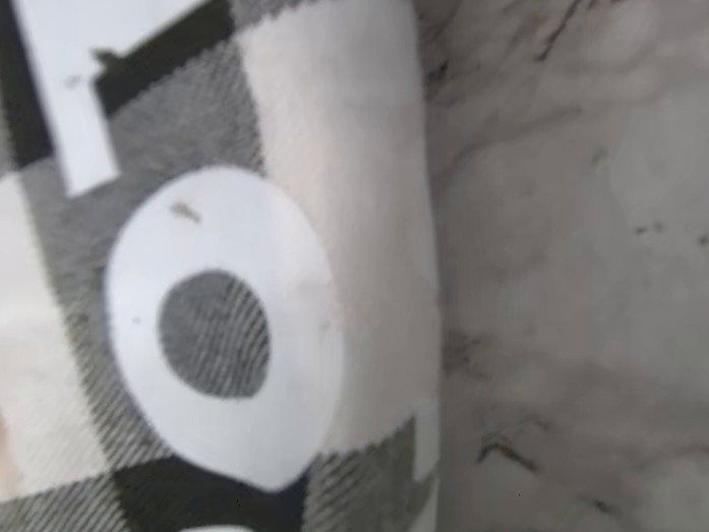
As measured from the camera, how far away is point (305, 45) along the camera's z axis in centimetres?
8.1

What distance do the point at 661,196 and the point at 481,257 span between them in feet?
0.075

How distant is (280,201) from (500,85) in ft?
0.122

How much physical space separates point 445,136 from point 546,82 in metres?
0.014

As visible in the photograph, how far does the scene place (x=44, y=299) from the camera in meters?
0.109

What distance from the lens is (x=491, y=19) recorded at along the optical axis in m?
0.102

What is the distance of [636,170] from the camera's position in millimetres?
92

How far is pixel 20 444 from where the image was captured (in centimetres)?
11.4

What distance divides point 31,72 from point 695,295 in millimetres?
93

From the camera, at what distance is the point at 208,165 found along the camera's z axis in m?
0.087

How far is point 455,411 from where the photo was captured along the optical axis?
0.098 meters

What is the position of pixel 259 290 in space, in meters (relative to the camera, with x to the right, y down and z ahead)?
(-0.012, 0.003, 0.084)

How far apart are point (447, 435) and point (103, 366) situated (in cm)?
5.3

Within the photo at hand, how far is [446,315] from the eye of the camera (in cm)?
10.0

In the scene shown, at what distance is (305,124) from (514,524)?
2.23 inches

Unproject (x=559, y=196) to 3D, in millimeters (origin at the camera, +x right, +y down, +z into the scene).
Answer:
(26, -8, 95)

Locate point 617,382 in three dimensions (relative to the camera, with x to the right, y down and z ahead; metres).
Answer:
(0.033, 0.014, 0.089)

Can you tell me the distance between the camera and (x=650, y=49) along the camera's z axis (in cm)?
9.3
